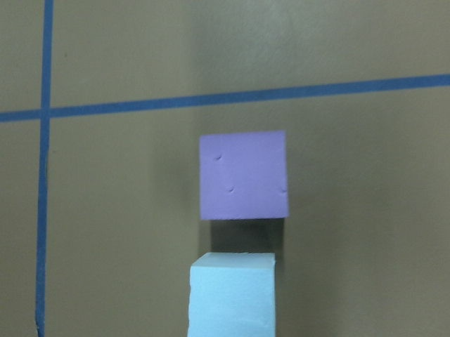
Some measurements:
Input: Check whether the purple block measures more than 15 centimetres from side to side.
Output: No
Input: Estimate the distance between the camera and the purple block.
Output: 22.7 centimetres
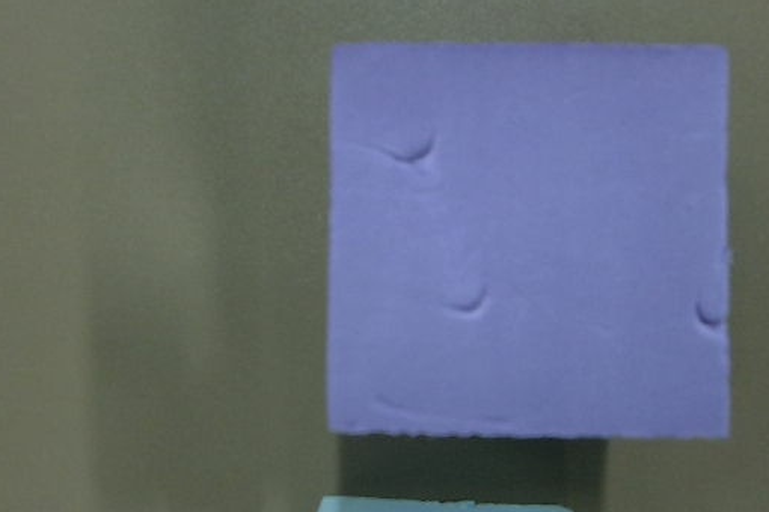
Input: Estimate the distance between the camera and the purple block.
Output: 10.5 centimetres
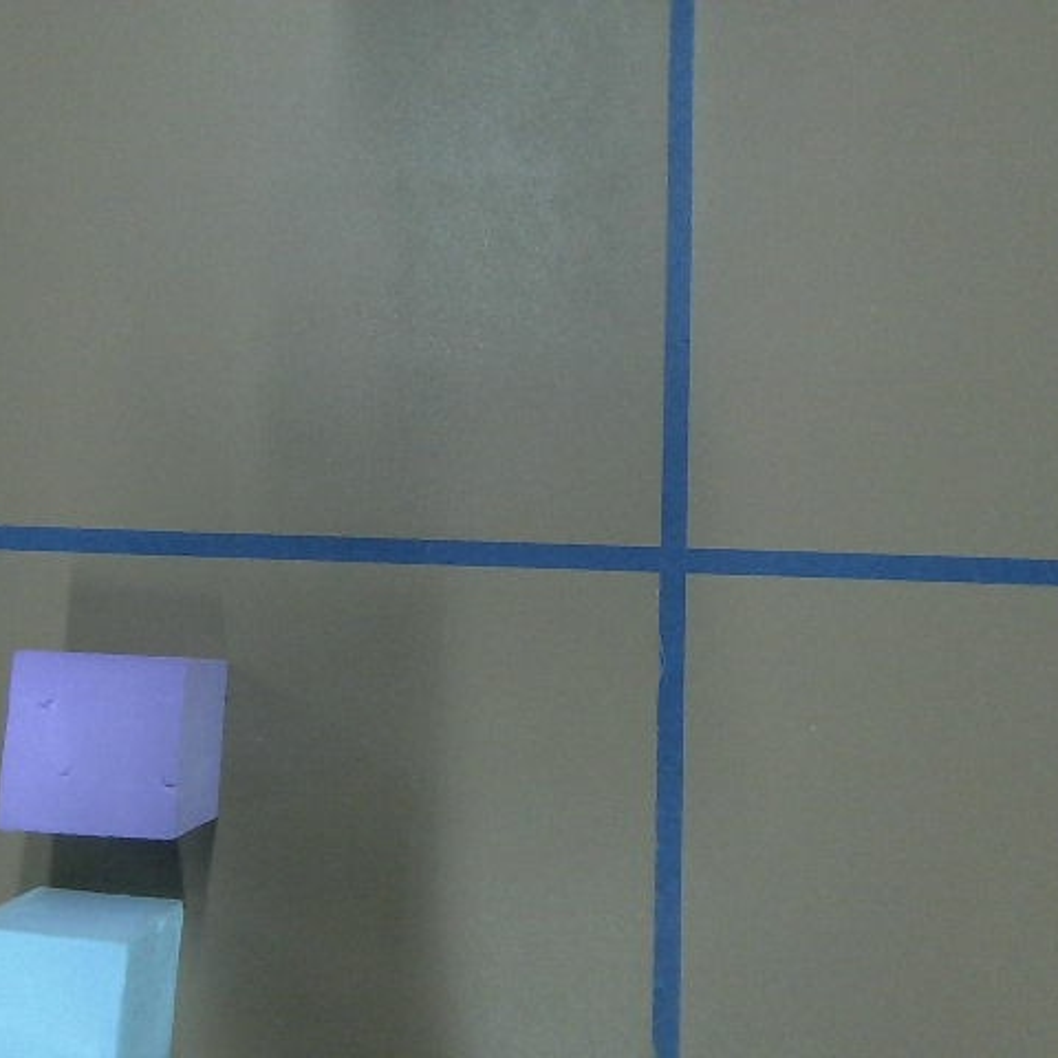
Input: Estimate the distance between the camera and the purple block.
Output: 34.2 centimetres
